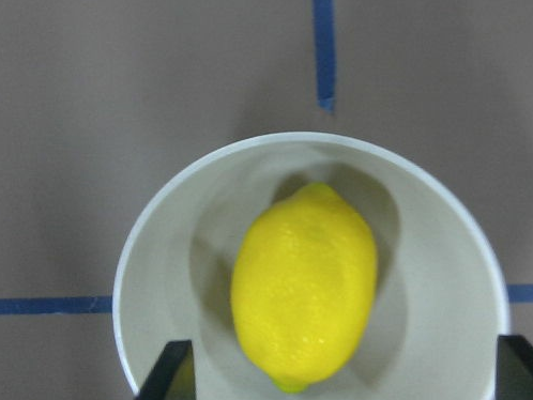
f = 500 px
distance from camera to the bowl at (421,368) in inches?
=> 8.9 inches
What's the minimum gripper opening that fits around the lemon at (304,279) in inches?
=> 2.9 inches
